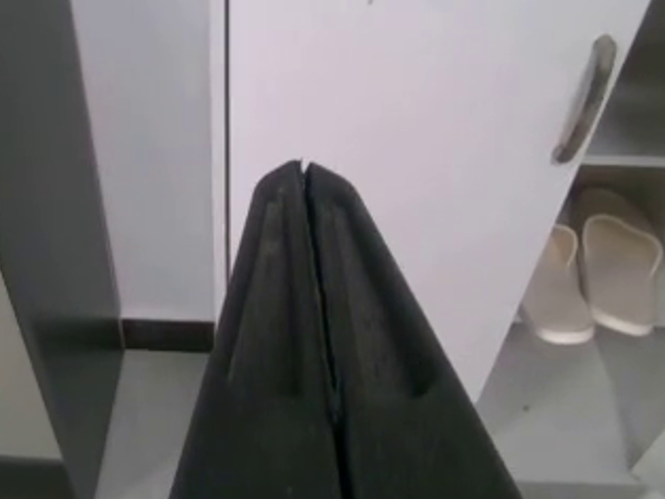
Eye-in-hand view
Suppose the fingers open to 0.2 meters. Is the white slipper at <623, 250> narrow enough to slip between them? (Y/N)
Y.
In this wrist photo, which way must the handle at <604, 47> be shifted sideways to sit at the horizontal centre?
Left.
When the handle at <604, 47> is moved over to the white slipper at <623, 250>, does it end up farther from the camera or closer to it?
Farther.
